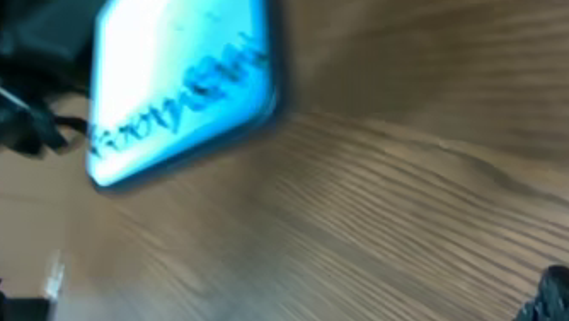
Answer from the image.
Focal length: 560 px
The remaining forward travel before the fingers are even with the phone at (x=186, y=74) is 2 inches.
Aiming the end effector at the phone at (x=186, y=74) requires, in the camera image, a move up.
